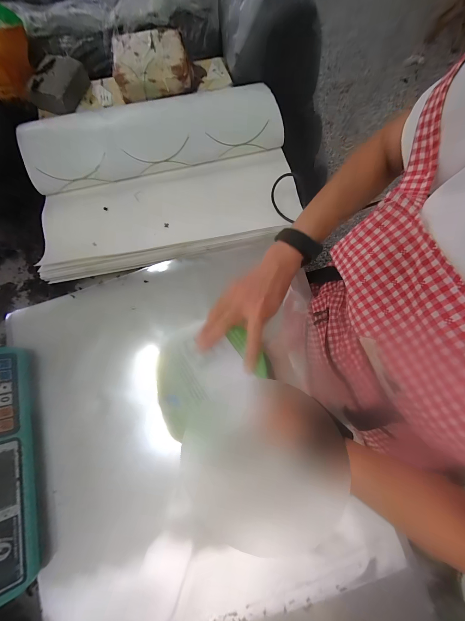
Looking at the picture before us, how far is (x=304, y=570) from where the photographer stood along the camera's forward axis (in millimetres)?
351

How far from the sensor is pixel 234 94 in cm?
50.6

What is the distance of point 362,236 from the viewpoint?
9.53 inches

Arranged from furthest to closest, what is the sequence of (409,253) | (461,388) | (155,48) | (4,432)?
(155,48) → (4,432) → (409,253) → (461,388)

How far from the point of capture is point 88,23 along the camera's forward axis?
1.755 feet

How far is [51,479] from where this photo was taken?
0.366m

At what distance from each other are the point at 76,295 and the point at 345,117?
1715 mm

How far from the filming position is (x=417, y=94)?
4.607ft

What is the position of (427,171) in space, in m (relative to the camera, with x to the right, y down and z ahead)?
(0.190, -0.135, 0.236)

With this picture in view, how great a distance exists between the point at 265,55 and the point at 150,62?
23.5 centimetres

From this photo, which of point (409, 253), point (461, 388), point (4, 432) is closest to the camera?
point (461, 388)

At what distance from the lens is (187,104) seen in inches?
19.29

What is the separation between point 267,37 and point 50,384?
746 mm

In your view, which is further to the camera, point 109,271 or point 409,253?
point 109,271

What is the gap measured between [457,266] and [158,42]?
0.661 m

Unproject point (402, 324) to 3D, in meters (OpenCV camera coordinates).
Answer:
(0.150, 0.012, 0.215)

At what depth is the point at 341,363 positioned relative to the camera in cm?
34.0

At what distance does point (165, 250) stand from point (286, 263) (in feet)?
0.748

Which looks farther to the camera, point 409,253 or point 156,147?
point 156,147

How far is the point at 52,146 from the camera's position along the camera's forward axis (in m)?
0.440

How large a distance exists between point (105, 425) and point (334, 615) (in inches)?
16.85

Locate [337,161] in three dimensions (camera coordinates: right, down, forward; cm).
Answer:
(56.4, -80.0, 130.4)
